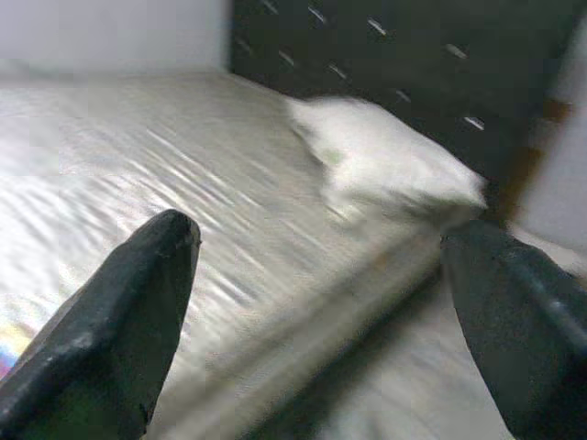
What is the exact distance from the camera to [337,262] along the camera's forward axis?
701mm

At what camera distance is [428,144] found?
905 mm

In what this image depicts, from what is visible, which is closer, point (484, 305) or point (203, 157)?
point (484, 305)

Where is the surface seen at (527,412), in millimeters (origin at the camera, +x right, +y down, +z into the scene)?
(43, 37, 69)

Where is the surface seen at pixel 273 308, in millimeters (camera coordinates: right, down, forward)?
(-31, 148, 586)

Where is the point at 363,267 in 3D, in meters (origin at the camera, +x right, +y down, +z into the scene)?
(0.134, 0.101, 0.717)

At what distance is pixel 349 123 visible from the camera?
945mm

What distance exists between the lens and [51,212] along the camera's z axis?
71.3cm

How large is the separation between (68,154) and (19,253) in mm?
379

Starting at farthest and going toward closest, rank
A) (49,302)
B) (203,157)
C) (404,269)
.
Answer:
(203,157) → (404,269) → (49,302)

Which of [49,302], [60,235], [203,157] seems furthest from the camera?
[203,157]

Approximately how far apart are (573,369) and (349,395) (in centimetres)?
95.1

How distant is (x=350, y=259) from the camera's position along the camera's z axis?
715 millimetres

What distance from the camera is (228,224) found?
0.751m

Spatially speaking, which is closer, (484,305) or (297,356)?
(484,305)

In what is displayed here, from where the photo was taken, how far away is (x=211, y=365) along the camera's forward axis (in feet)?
1.631

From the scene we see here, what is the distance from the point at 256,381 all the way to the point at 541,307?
546 mm

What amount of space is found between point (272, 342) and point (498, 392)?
1.693ft

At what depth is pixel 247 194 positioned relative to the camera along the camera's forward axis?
2.820 feet

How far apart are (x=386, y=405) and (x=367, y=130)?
0.667 meters

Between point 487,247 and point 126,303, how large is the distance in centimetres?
7.3

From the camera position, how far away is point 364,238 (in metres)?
0.779

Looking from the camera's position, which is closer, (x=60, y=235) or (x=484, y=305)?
(x=484, y=305)
